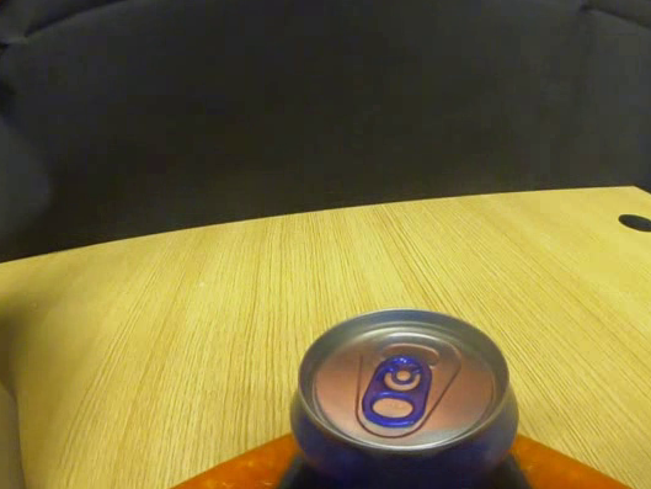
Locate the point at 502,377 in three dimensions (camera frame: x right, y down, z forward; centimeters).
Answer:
(4.7, 4.1, 9.4)

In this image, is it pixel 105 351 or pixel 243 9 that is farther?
pixel 243 9

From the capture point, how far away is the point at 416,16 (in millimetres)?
347

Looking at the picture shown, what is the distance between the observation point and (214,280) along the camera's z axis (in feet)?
1.256

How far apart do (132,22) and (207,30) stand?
0.308 ft

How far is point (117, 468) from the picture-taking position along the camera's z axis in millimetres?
185

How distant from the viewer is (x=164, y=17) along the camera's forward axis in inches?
13.04

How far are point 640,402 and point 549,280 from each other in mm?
160

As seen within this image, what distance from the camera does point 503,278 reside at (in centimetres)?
32.2

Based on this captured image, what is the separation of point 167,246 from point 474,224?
369 mm

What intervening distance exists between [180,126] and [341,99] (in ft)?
0.610

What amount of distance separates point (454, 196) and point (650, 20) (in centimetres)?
43.9

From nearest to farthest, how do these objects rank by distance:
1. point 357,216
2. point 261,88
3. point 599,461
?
point 599,461 < point 261,88 < point 357,216

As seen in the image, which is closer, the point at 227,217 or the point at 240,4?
the point at 240,4

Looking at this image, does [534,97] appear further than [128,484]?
Yes

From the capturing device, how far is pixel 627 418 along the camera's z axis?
0.163 metres

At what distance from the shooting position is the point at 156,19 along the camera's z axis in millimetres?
331

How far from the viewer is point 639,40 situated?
34.5 cm

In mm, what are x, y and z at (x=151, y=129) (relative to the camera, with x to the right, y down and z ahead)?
(-208, -151, 413)

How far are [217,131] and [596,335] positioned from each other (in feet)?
1.436

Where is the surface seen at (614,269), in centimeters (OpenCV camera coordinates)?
(28.0, 2.4, 30.8)

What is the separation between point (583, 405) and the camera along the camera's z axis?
0.598 feet

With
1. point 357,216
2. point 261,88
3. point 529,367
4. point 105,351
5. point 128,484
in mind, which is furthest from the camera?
point 357,216
